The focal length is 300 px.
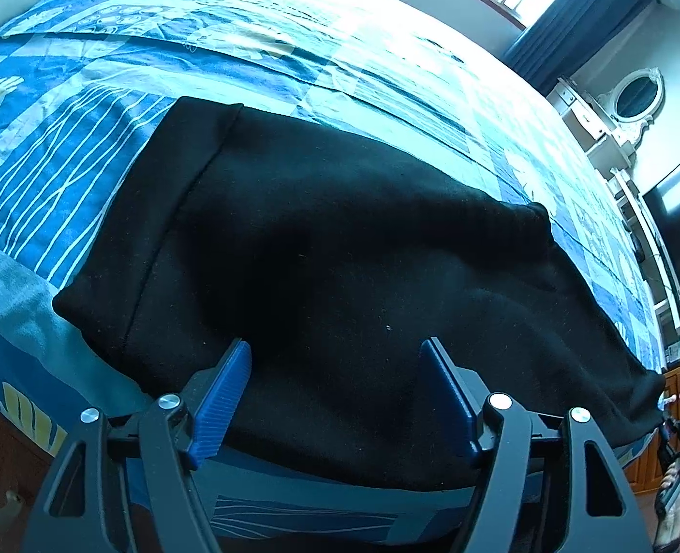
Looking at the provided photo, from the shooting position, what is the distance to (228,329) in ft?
0.38

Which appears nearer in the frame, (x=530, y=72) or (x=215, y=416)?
(x=215, y=416)

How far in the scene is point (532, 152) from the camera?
1.435 feet

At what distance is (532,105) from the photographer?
29.58 inches

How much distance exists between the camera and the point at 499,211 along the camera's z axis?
188 mm

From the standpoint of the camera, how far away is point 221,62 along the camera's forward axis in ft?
0.69

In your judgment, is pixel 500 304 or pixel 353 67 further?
pixel 353 67

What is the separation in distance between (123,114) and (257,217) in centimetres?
14.3

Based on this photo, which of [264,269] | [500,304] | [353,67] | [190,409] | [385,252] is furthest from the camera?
[353,67]

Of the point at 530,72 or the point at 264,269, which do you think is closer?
the point at 264,269

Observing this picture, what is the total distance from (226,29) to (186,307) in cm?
34.2

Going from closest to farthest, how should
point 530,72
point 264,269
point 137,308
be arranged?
point 137,308 < point 264,269 < point 530,72

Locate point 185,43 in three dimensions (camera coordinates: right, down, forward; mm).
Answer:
(-161, -241, 207)

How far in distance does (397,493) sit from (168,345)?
13.0 centimetres

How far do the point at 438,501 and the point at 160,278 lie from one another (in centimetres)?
18.4

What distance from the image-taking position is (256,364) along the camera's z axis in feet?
0.38

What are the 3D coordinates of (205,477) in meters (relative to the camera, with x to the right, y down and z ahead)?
(-0.059, 0.090, 0.100)

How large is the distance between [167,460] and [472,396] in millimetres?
80

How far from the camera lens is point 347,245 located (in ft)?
0.45

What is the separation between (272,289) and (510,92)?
0.97 meters

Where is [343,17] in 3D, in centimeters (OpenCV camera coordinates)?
(0.9, -49.6, 41.0)

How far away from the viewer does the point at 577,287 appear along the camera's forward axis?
0.24 metres

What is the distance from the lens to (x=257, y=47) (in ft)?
0.80
